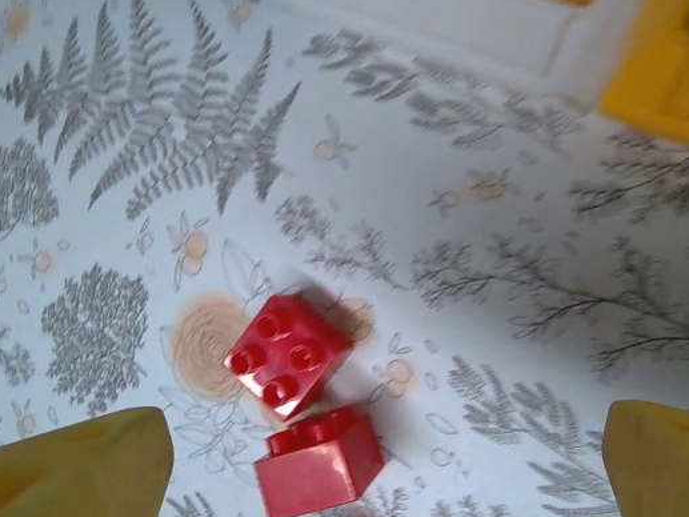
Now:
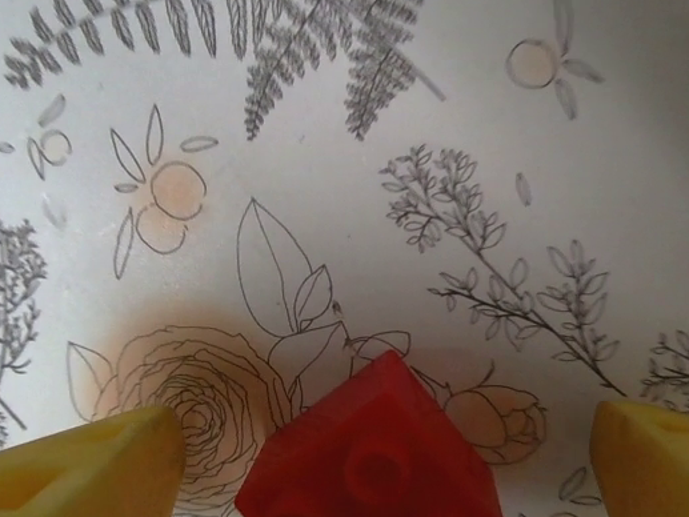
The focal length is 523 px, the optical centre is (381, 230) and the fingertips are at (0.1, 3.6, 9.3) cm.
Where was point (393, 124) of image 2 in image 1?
[276, 192]
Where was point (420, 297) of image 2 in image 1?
[301, 266]
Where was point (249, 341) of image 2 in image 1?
[235, 306]
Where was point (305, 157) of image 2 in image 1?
[244, 216]
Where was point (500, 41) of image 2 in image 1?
[311, 146]
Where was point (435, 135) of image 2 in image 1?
[294, 191]
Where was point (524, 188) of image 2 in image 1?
[334, 205]
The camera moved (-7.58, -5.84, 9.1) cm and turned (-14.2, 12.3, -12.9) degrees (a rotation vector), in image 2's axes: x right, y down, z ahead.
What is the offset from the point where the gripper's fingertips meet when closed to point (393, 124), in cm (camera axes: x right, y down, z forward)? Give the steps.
In image 1: (276, 192)
Lens distortion: small
Corrected for the turn = (276, 192) rotated by (14.2, -12.3, 12.9) degrees = (171, 9)
Parallax in x = 171 − 393 = -222 px
Pixels from centre = 171 − 381 = -210 px
Depth = (focal length × move right − pixels from centre × move ahead) / parallax = (523 × (-7.58) − (-210) × 9.1) / (-222) = (-3964.34 − (-1911)) / (-222) = -2053.34 / (-222) = 9.2 cm
Right of the camera = (x − centre x) × depth / focal length = (393 − 381) × 9.2 / 523 = 0.2 cm
Down from the camera = (y − centre y) × depth / focal length = (124 − 230) × 9.2 / 523 = -1.9 cm
Offset = (right, down, depth) − fingertips = (0.2, -1.9, 9.2) − (0.1, 3.6, 9.3) = (0.1, -5.5, -0.1) cm
Between the fingers? no
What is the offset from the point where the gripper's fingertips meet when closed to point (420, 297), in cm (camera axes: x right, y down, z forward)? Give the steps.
In image 1: (301, 266)
Lens distortion: small
Corrected for the turn = (301, 266) rotated by (14.2, -12.3, 12.9) degrees = (187, 100)
Parallax in x = 187 − 420 = -233 px
Pixels from centre = 187 − 381 = -194 px
Depth = (focal length × move right − pixels from centre × move ahead) / parallax = (523 × (-7.58) − (-194) × 9.1) / (-233) = (-3964.34 − (-1765.4)) / (-233) = -2198.94 / (-233) = 9.4 cm
Right of the camera = (x − centre x) × depth / focal length = (420 − 381) × 9.4 / 523 = 0.7 cm
Down from the camera = (y − centre y) × depth / focal length = (297 − 230) × 9.4 / 523 = 1.2 cm
Offset = (right, down, depth) − fingertips = (0.7, 1.2, 9.4) − (0.1, 3.6, 9.3) = (0.6, -2.4, 0.1) cm
Between the fingers? no
